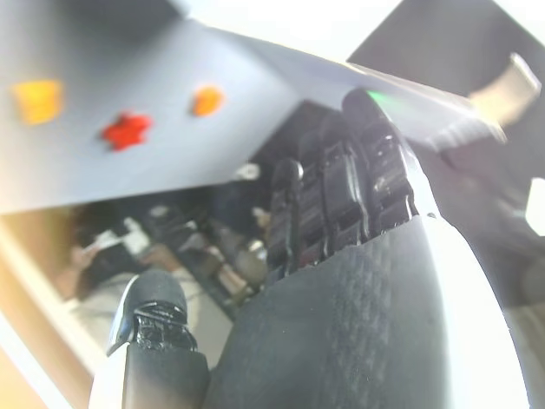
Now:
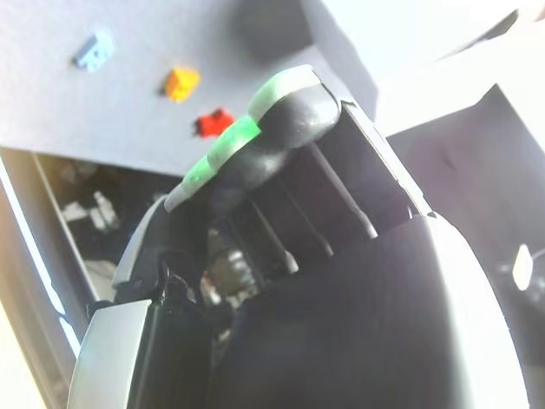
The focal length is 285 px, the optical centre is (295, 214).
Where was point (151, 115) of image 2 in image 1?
[31, 148]
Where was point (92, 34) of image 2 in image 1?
out of view
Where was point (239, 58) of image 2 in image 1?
[98, 45]
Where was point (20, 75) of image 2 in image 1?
out of view
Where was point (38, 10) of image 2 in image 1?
out of view
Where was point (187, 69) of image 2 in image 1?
[34, 83]
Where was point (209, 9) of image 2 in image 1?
out of view
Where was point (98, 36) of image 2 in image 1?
out of view
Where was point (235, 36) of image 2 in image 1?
[69, 17]
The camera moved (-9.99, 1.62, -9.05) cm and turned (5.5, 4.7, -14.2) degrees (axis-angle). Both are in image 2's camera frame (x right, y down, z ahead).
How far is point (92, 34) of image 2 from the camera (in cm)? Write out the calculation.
Match in image 1: out of view, so can't triangulate
Depth by eye ≈ 24.8 cm
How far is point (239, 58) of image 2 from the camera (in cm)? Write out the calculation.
Match in image 1: (98, 45)
Lens distortion: small
Corrected for the turn = (98, 45) rotated by (-5.5, -4.7, 14.2) degrees = (120, 27)
Disparity in x = 120 - 239 = -119 px
Pixels from centre = 120 - 295 = -175 px
Depth = (focal length * move right - pixels from centre * move ahead) / disparity = (285 * (-9.99) - (-175) * (-9.05)) / (-119) = (-2847.15 - 1583.75) / (-119) = -4430.9 / (-119) = 37.2 cm
